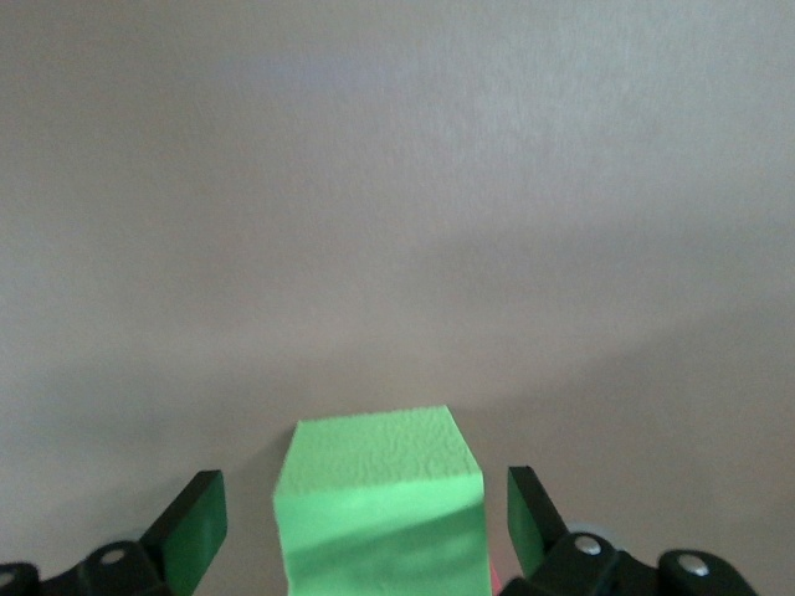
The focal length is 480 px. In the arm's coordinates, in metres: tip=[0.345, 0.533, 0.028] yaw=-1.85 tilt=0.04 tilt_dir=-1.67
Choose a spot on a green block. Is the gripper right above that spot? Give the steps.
Green block: pixel (378, 498)
Going straight down, the gripper lands at: (369, 474)
Offset right in the image ≈ 0.004 m
Offset up in the image ≈ 0.007 m (measured parallel to the ground, though from here the point appears below the landing spot)
Image right, in the arm's axes = (cos(yaw), sin(yaw)) = (cos(-1.85), sin(-1.85)) = (-0.276, -0.961)
Image up, in the arm's axes = (-sin(yaw), cos(yaw)) = (0.961, -0.276)
Move = offset right · image right + offset up · image up = 0.004 · (-0.276, -0.961) + 0.007 · (0.961, -0.276) = (0.006, -0.006) m
New position = tip + move = (0.345, 0.533) + (0.006, -0.006) = (0.351, 0.527) m
Distance to move = √(0.006² + (-0.006)²) = 0.008 m
Lined up (within 0.02 m)? 0.008 < 0.02, so yes
